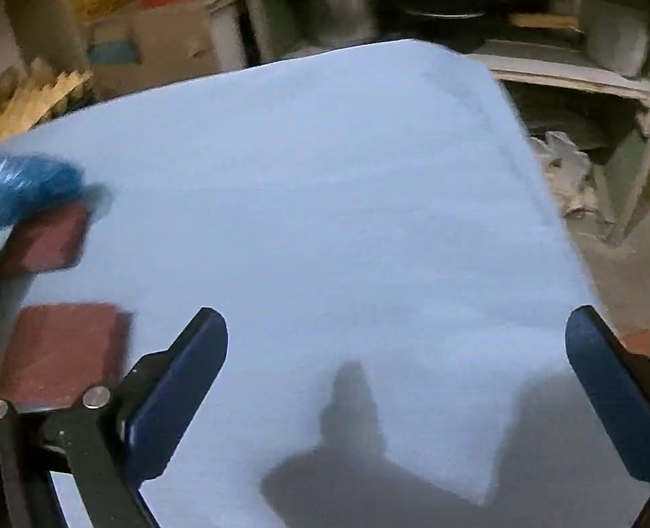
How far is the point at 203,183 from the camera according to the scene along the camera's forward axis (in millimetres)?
274

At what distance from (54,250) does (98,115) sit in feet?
0.677

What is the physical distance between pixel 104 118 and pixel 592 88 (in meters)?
0.720

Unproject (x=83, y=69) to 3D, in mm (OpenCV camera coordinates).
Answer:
(-512, -360, 671)

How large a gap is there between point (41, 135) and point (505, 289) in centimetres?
49.0

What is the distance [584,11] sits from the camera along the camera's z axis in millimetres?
524

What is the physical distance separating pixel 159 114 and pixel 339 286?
0.268 meters

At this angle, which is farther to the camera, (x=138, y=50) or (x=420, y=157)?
(x=138, y=50)

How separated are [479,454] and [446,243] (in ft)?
0.355

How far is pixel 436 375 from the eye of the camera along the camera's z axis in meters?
0.164

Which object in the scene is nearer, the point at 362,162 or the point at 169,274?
the point at 169,274

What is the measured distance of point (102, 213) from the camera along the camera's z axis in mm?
276

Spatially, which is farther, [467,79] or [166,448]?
[467,79]

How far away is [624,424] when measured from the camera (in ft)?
0.221

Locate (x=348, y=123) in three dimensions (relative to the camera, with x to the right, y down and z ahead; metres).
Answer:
(0.016, -0.102, 0.289)

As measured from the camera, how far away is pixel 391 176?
0.245 meters

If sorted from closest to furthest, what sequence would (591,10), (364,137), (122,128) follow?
(364,137) < (122,128) < (591,10)

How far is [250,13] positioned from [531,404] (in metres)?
0.736

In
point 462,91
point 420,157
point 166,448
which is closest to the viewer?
point 166,448

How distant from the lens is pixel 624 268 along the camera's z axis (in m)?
0.706

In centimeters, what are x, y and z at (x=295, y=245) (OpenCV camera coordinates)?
(-1.6, -1.0, 22.5)

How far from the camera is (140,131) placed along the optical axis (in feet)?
1.109

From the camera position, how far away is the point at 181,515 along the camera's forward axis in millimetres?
143
